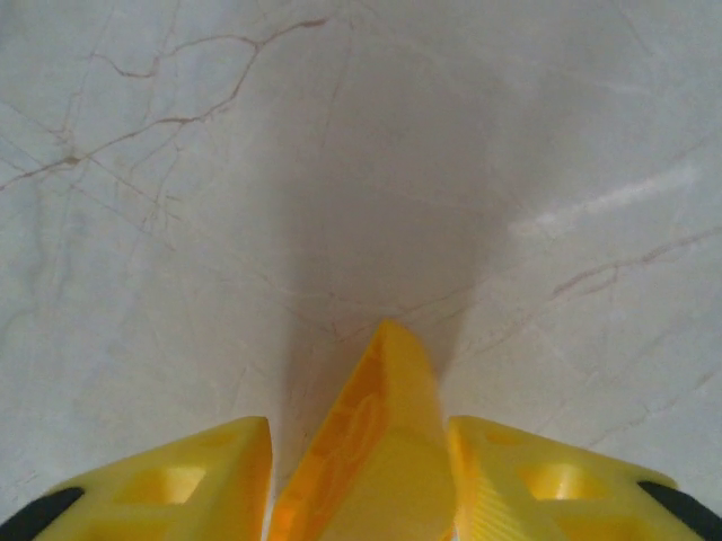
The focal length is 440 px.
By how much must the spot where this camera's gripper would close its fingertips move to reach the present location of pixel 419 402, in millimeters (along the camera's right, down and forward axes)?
(10, -13, -20)

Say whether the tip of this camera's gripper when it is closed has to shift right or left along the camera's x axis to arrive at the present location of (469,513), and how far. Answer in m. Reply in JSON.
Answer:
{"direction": "right", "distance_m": 0.019}

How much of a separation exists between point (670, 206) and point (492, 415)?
56 mm

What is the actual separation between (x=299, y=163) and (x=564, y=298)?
5.8 centimetres

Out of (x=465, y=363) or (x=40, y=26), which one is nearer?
(x=40, y=26)

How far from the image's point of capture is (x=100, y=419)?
105 mm

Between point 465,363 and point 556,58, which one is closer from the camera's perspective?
point 556,58

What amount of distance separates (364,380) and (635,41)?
74mm

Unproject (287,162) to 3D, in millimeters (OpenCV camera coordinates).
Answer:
(-12, -20, 79)

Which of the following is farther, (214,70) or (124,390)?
(124,390)

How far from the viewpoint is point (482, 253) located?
85mm

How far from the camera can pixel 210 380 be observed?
0.10m

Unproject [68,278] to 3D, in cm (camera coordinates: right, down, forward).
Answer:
(-5.9, 0.1, 9.0)

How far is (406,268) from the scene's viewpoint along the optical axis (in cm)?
8.7

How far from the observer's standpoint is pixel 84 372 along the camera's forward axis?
0.10 m

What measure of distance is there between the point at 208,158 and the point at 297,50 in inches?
0.96

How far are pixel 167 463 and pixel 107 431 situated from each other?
1.88 inches

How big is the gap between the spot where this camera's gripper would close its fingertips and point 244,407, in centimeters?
2.8

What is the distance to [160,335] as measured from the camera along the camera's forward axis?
95 mm

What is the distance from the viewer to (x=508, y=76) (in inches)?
2.86

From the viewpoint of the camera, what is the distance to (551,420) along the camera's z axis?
0.331ft

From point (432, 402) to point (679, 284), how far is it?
0.06 m

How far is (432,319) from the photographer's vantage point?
9.1 cm

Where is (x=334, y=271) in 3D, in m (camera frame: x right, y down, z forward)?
(-0.004, 0.000, 0.088)

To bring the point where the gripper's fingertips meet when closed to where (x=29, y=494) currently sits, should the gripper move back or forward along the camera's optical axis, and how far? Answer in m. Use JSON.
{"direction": "forward", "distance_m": 0.023}
